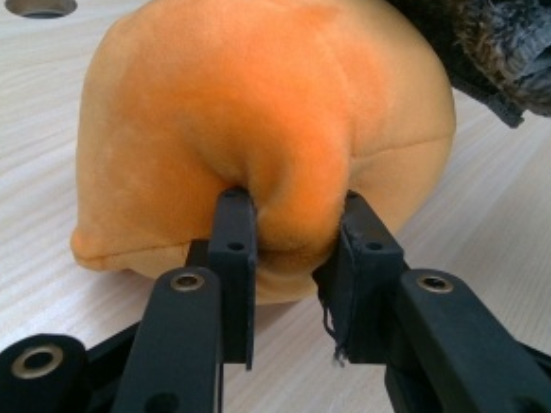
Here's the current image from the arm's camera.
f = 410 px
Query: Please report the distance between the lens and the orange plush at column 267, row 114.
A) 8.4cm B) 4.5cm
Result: A) 8.4cm
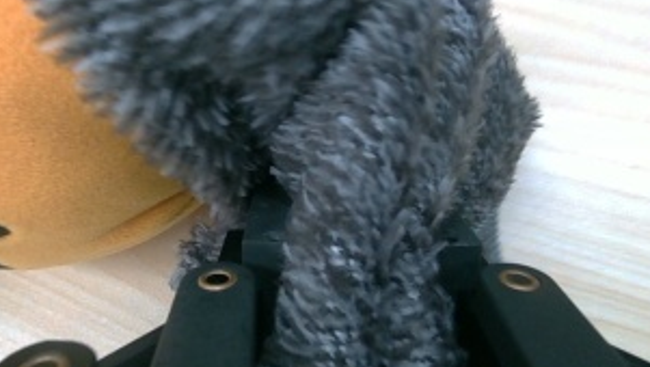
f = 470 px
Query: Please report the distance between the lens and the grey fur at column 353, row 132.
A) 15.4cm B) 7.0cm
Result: B) 7.0cm
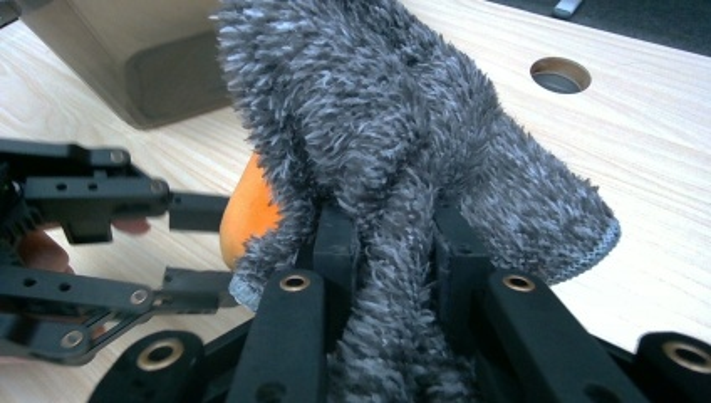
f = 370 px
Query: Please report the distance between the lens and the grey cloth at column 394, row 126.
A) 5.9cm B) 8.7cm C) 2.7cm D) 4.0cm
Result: B) 8.7cm
